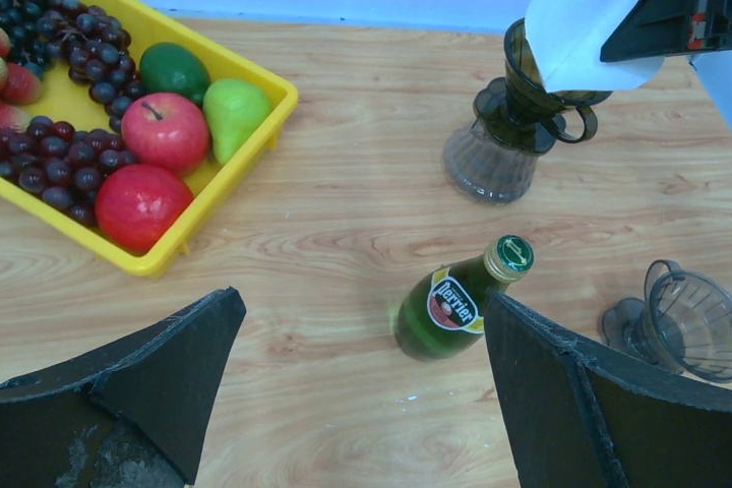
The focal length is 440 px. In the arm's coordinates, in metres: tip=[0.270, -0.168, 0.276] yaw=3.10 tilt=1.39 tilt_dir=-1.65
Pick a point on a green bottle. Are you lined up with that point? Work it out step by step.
Green bottle: pixel (438, 322)
Going straight down, the gripper lands at: (304, 411)
Offset right in the picture ≈ 0.090 m
Offset up in the picture ≈ 0.052 m
Picture right, in the arm's axes = (cos(yaw), sin(yaw)) = (cos(3.10), sin(3.10)) = (-0.999, 0.042)
Picture up, in the arm's axes = (-sin(yaw), cos(yaw)) = (-0.042, -0.999)
Move = offset right × picture right + offset up × picture up = 0.090 × (-0.999, 0.042) + 0.052 × (-0.042, -0.999) = (-0.092, -0.048) m
New position = tip + move = (0.270, -0.168) + (-0.092, -0.048) = (0.178, -0.216) m
Distance to move = √((-0.092)² + (-0.048)²) = 0.104 m
Lined up (within 0.02 m)? 0.104 ≥ 0.02, so no
